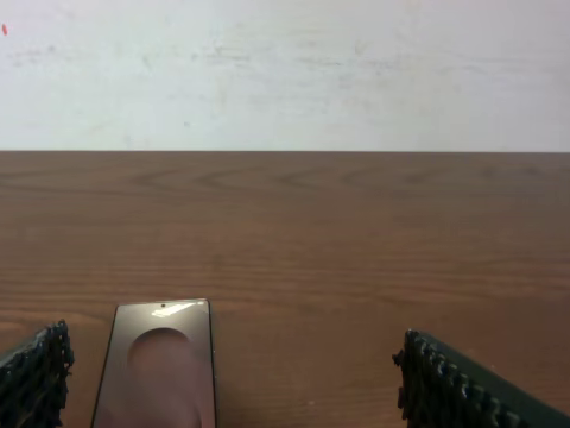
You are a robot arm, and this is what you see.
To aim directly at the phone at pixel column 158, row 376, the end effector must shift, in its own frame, down.
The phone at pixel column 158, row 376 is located 204 millimeters from the end effector's fingertips.
